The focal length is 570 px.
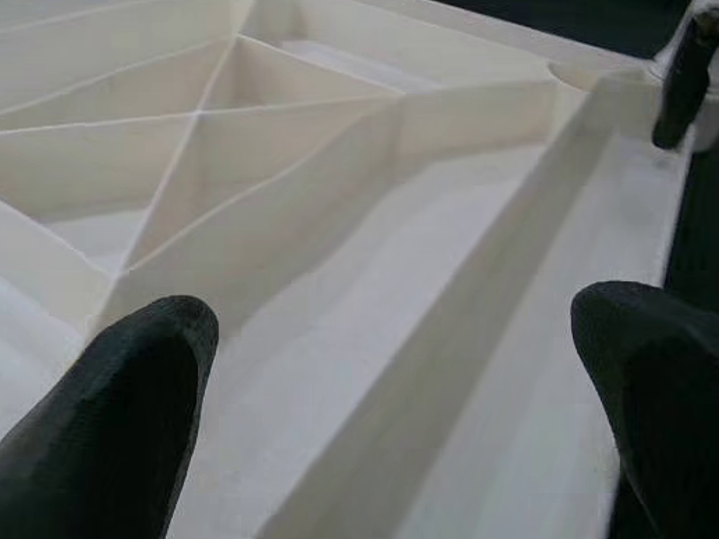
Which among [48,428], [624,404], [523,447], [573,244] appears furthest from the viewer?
[573,244]

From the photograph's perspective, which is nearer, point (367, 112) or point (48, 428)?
point (48, 428)

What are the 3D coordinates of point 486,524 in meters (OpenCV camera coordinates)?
(0.034, 0.068, 0.154)

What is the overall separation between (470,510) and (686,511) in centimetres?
9.0

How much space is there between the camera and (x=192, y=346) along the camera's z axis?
86 millimetres

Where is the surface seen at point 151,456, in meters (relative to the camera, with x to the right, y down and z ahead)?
(-0.028, 0.025, 0.076)

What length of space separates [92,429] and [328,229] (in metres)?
0.178

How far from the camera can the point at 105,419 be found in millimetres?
65

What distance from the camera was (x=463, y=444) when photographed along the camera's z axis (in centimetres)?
17.2

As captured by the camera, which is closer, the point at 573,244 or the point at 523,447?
the point at 523,447

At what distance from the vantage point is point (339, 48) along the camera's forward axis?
1.296ft

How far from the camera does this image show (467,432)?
17.5 cm

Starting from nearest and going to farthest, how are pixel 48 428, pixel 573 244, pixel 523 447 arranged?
1. pixel 48 428
2. pixel 523 447
3. pixel 573 244

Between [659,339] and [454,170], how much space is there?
211mm

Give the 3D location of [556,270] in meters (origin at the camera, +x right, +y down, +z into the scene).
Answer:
(0.081, 0.000, 0.235)

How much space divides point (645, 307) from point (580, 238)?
7.02 inches

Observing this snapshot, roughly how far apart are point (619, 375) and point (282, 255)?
0.503 feet

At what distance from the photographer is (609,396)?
0.300ft

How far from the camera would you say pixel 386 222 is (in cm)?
24.6

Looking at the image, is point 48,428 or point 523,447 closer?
point 48,428

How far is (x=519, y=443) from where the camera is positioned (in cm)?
17.3

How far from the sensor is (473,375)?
7.51 inches
